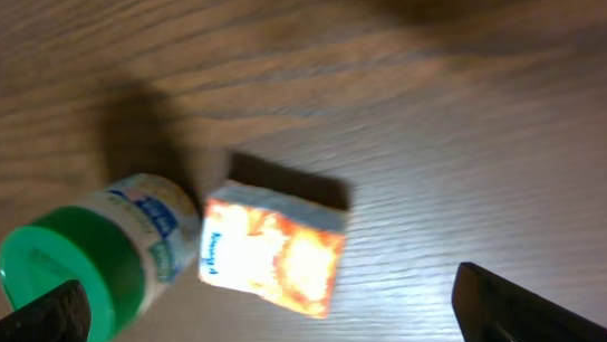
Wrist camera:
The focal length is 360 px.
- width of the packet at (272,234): 7 cm.
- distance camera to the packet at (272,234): 18 cm.
